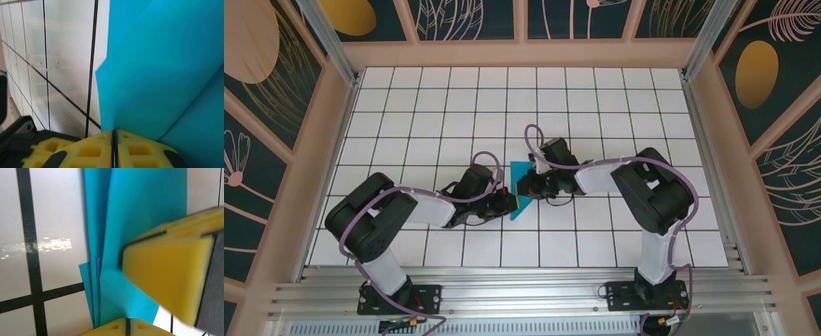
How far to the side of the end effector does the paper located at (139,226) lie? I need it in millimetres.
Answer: right: 6 mm
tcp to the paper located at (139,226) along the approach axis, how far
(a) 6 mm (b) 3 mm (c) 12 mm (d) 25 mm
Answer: (d) 25 mm
